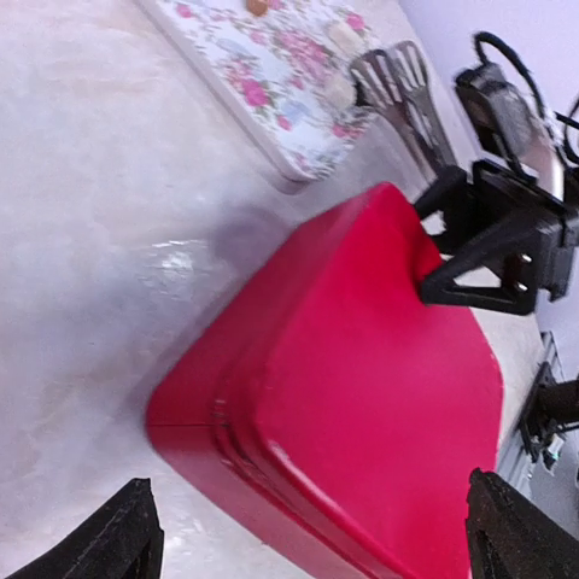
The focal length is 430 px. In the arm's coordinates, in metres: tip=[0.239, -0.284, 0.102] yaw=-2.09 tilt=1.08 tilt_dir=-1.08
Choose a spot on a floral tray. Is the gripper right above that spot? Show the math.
Floral tray: at (270, 65)
Going straight down, the gripper lands at: (148, 478)
Offset right in the image ≈ 0.053 m
Offset up in the image ≈ 0.279 m
Image right, in the arm's axes = (cos(yaw), sin(yaw)) = (cos(-2.09), sin(-2.09)) = (-0.496, -0.868)
Image up, in the arm's axes = (-sin(yaw), cos(yaw)) = (0.868, -0.496)
Move = offset right × image right + offset up × image up = 0.053 × (-0.496, -0.868) + 0.279 × (0.868, -0.496) = (0.216, -0.184) m
Target = tip + move = (0.239, -0.284) + (0.216, -0.184) = (0.455, -0.468) m
Distance to move = √(0.216² + (-0.184)²) = 0.284 m
Lined up (within 0.02 m)? 0.284 ≥ 0.02, so no
